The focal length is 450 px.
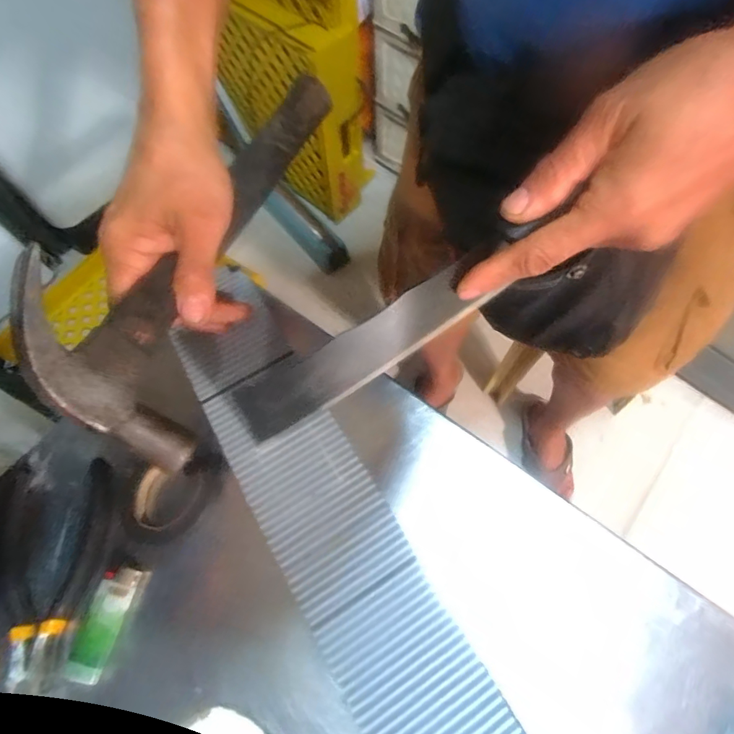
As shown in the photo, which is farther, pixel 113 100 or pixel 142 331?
pixel 113 100

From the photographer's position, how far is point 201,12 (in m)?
0.265

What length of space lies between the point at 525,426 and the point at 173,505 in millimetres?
882

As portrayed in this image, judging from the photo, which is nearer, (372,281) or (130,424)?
(130,424)

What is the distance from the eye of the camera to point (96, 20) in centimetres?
105.2

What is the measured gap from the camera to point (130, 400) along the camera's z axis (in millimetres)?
240

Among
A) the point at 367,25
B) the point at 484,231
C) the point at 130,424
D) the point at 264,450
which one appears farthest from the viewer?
the point at 367,25

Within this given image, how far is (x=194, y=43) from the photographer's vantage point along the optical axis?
262 millimetres

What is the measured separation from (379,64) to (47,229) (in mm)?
979

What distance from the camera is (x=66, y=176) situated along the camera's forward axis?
112.7cm

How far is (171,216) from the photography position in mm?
254

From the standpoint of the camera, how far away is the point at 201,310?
270 mm

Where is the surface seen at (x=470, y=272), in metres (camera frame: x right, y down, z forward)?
(0.057, -0.052, 0.248)

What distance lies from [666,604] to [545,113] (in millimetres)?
319

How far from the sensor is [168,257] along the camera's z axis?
269 mm

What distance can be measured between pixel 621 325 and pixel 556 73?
0.686ft

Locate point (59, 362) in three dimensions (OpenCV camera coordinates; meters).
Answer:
(-0.149, -0.002, 0.218)

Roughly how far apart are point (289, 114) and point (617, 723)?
1.484 ft

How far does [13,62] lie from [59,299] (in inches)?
20.52

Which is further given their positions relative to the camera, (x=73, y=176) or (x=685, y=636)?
(x=73, y=176)

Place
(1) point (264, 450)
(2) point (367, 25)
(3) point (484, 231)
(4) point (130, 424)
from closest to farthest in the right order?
(4) point (130, 424)
(1) point (264, 450)
(3) point (484, 231)
(2) point (367, 25)

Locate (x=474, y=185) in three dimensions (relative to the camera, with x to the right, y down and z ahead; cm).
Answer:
(8.6, -14.4, 35.7)

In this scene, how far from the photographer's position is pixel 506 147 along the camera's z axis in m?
0.334
